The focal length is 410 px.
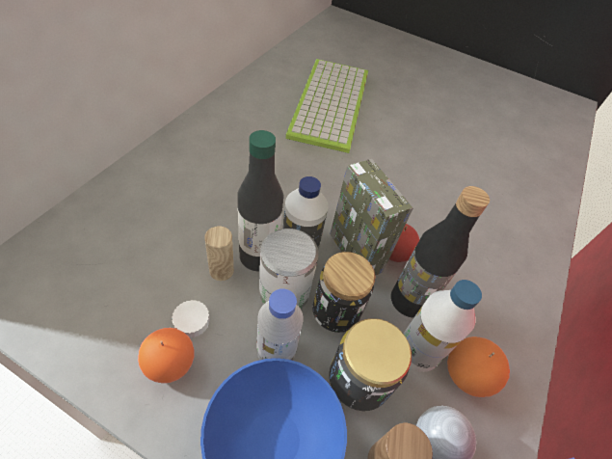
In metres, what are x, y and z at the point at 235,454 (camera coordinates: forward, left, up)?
(0.463, 0.079, -0.253)

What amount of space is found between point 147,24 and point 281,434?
2.085ft

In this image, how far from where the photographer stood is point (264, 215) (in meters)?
0.521

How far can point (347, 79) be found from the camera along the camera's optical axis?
947 mm

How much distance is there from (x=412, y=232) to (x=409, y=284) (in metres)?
0.103

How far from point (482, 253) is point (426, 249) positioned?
244 millimetres

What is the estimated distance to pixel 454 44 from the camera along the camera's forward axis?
1119 mm

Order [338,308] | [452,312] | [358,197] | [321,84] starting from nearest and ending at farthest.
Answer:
1. [452,312]
2. [338,308]
3. [358,197]
4. [321,84]

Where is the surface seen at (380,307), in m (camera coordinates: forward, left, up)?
(0.608, -0.110, -0.115)

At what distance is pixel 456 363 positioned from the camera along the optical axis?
51.7 cm

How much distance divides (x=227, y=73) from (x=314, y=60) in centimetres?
23.2

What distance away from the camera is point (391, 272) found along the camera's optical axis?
64.9cm

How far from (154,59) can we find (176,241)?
1.055 feet

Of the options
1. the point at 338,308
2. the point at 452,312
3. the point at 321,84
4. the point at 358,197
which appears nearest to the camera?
the point at 452,312

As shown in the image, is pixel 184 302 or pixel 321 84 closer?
pixel 184 302

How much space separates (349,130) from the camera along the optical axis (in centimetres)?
83.1

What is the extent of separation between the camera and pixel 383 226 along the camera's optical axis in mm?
525

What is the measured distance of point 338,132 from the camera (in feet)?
2.702

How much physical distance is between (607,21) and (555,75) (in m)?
0.150

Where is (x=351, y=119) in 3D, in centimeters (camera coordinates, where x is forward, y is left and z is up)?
(85.6, -9.5, 23.1)

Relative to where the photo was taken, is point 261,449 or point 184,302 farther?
point 184,302

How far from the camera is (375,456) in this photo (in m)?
0.450

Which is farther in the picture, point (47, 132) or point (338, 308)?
point (47, 132)
